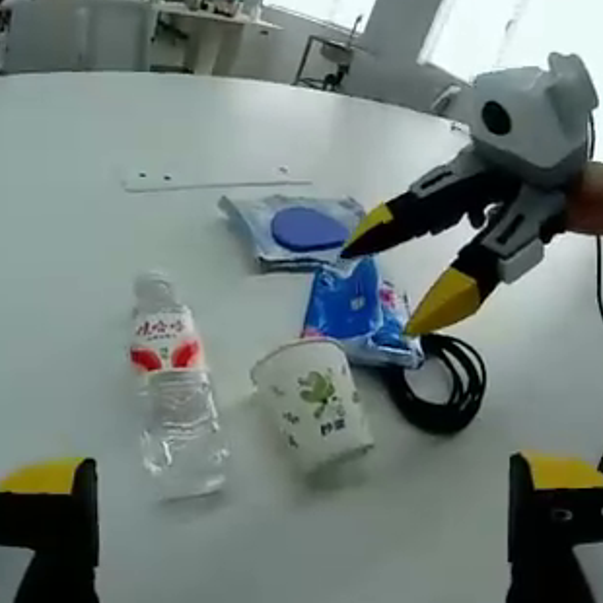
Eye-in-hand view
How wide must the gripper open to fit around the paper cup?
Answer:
Something like 0.059 m.
